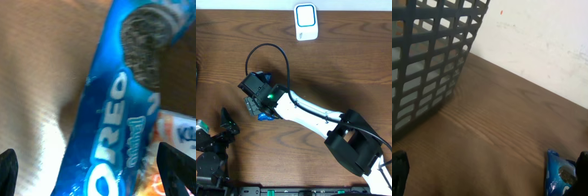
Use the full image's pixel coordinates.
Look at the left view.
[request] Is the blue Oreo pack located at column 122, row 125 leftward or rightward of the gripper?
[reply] right
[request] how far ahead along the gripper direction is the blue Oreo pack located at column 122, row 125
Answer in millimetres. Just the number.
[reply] 14
